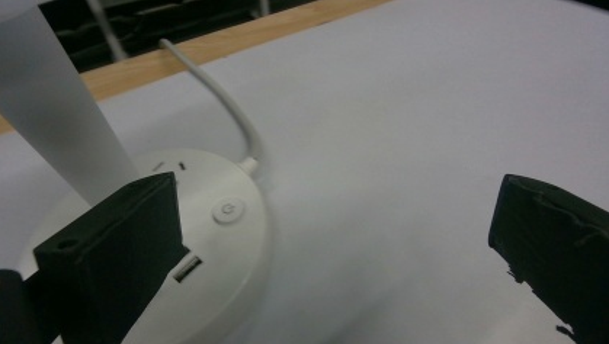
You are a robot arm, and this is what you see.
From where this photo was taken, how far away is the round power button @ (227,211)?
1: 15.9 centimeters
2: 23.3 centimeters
1
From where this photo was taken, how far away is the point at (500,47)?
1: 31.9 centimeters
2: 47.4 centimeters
1
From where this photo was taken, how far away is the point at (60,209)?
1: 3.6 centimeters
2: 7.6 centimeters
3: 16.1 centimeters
3
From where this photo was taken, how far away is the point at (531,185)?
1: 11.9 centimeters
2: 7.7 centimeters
2
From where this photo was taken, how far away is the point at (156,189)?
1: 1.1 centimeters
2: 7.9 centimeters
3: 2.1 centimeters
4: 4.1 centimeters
2
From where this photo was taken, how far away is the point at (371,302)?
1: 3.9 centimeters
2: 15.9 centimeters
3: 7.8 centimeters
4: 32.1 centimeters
2
